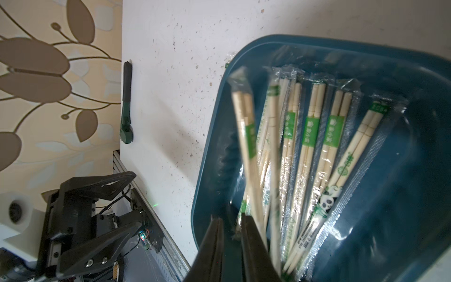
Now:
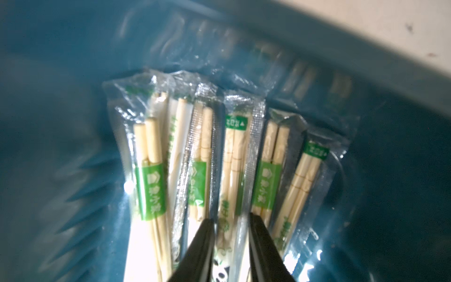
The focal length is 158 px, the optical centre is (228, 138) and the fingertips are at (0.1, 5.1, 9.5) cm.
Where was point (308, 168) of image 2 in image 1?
[371, 119]
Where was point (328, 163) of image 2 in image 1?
[389, 116]
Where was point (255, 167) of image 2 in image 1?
[325, 119]
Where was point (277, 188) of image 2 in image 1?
[342, 132]
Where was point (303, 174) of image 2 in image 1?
[367, 123]
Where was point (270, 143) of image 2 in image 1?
[337, 103]
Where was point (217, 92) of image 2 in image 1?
[305, 73]
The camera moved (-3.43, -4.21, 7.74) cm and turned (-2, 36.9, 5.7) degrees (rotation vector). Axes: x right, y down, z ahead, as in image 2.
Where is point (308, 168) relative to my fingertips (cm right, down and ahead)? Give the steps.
Same point in image 1: (371, 119)
Lens distortion: small
Corrected for the turn = (371, 119) rotated by (2, -36.9, -5.7) degrees = (241, 113)
Disparity in x = 241 - 308 = -67 px
Pixels from centre = 241 - 228 = 13 px
Depth = (focal length * move right - pixels from centre * move ahead) / disparity = (158 * (-3.43) - 13 * 7.74) / (-67) = (-541.94 - 100.62) / (-67) = -642.56 / (-67) = 9.6 cm
Right of the camera = (x - centre x) * depth / focal length = (308 - 228) * 9.6 / 158 = 4.9 cm
Down from the camera = (y - centre y) * depth / focal length = (168 - 138) * 9.6 / 158 = 1.8 cm
From the fingertips = (right, down, depth) - fingertips = (4.9, 1.8, 9.6) - (0.1, 5.1, 9.5) = (4.8, -3.3, 0.1) cm
Between the fingers? no
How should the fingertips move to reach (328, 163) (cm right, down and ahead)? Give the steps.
Same point in image 1: (389, 116)
Lens distortion: small
Corrected for the turn = (389, 116) rotated by (2, -36.9, -5.7) degrees = (250, 110)
Disparity in x = 250 - 328 = -78 px
Pixels from centre = 250 - 228 = 22 px
Depth = (focal length * move right - pixels from centre * move ahead) / disparity = (158 * (-3.43) - 22 * 7.74) / (-78) = (-541.94 - 170.28) / (-78) = -712.22 / (-78) = 9.1 cm
Right of the camera ≈ 5.7 cm
Down from the camera ≈ 1.3 cm
From the fingertips = (right, down, depth) - fingertips = (5.7, 1.3, 9.1) - (0.1, 5.1, 9.5) = (5.6, -3.8, -0.4) cm
Between the fingers? no
